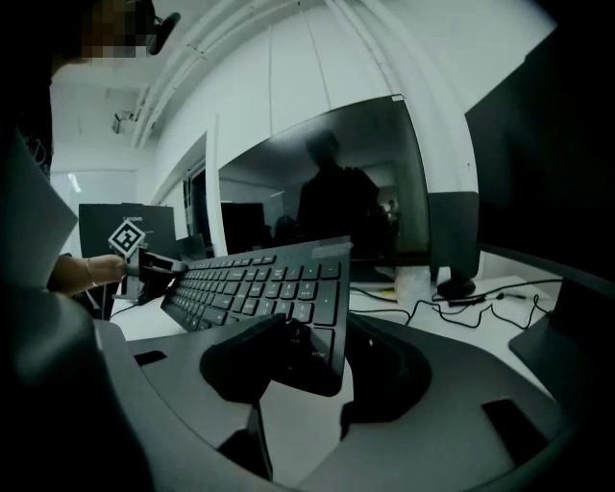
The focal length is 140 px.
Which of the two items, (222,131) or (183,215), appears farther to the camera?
(183,215)

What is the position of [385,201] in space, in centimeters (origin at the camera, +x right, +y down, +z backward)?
(13.8, -8.3, -26.1)

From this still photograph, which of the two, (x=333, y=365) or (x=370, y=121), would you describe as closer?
(x=333, y=365)

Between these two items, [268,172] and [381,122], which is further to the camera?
[268,172]

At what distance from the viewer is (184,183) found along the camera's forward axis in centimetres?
125.5

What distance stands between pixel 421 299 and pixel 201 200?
1.780m

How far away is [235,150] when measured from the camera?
70.1 centimetres

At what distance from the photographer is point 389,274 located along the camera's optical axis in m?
0.346

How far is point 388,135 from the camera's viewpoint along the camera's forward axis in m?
0.231

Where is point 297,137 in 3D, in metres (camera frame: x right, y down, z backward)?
(-0.042, -0.262, -0.312)

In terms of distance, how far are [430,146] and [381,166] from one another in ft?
1.121

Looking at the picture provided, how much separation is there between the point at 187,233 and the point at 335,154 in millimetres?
1810

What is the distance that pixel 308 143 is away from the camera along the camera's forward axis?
0.994 feet

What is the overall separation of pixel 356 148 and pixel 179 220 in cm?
206.3

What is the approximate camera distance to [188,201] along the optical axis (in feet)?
4.162

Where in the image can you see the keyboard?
(251,280)

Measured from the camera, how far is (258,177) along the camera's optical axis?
14.99 inches

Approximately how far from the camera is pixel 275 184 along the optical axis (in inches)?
14.23
